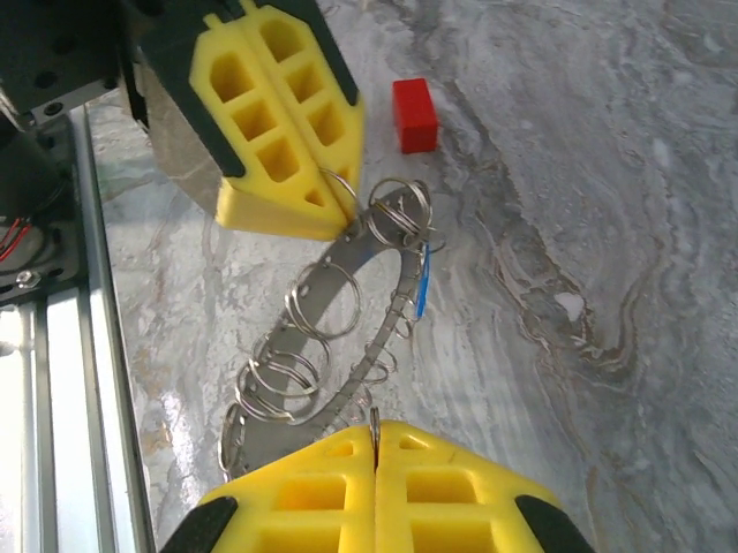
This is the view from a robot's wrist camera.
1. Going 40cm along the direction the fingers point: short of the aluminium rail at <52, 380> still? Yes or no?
no
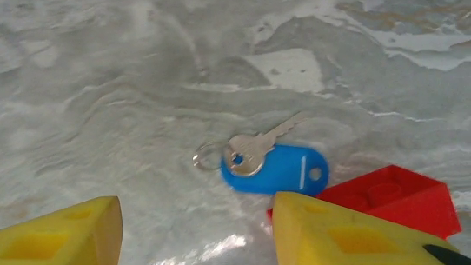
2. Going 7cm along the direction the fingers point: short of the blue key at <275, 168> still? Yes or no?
no
